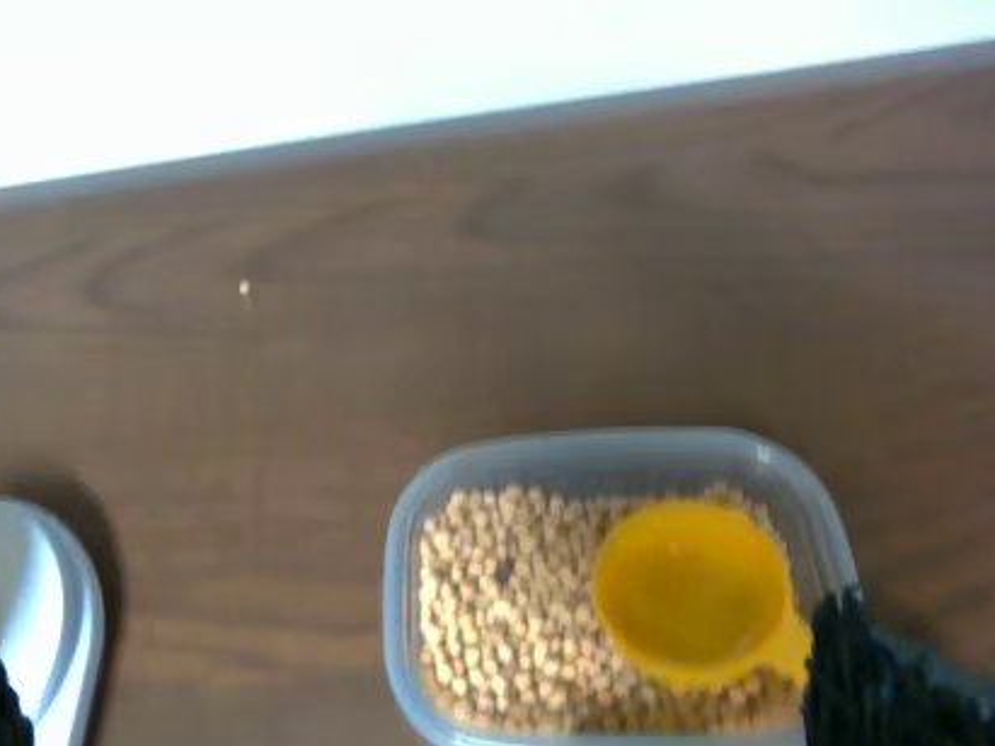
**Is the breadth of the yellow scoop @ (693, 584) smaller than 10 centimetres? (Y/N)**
Y

